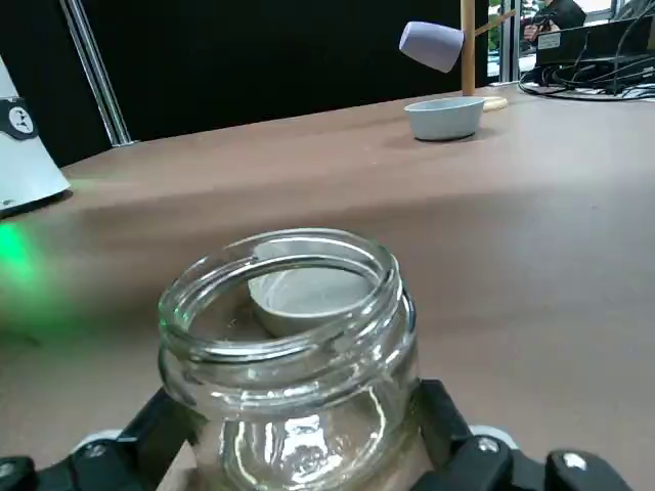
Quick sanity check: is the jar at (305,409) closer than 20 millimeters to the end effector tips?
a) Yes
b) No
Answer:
b) No
